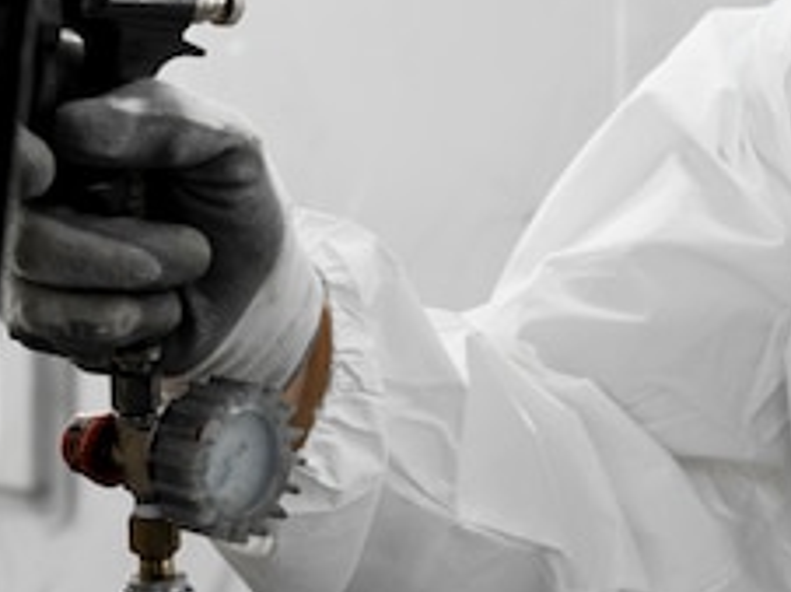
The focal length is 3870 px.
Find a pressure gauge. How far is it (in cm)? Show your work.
Pixel: (222, 460)
Endpoints: (208, 534), (239, 383)
Span in the image = √((239 − 208)² + (534 − 383)²) = 154 px
Real span ≈ 4.9 cm
Distance = focal length × real span ÷ span in the image = 3870 × 4.9 ÷ 154 = 123.1 cm
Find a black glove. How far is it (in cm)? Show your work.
Pixel: (159, 257)
Endpoints: (19, 145), (309, 345)
Span in the image = √((309 − 19)² + (345 − 145)²) = 352 px
Real span ≈ 11.4 cm
Distance = focal length × real span ÷ span in the image = 3870 × 11.4 ÷ 352 = 125.3 cm
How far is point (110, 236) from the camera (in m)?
1.23
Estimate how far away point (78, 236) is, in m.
1.22
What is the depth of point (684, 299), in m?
1.66
